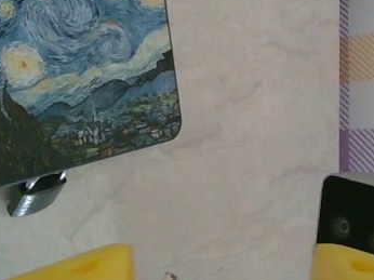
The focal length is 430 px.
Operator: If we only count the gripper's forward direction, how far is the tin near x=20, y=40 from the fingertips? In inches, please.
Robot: 5.6 inches.
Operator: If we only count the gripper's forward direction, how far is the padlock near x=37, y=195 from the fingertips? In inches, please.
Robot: 5.8 inches.
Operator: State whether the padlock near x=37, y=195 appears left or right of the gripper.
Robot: Left.
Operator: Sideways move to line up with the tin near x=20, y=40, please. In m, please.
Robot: Left by 0.103 meters.
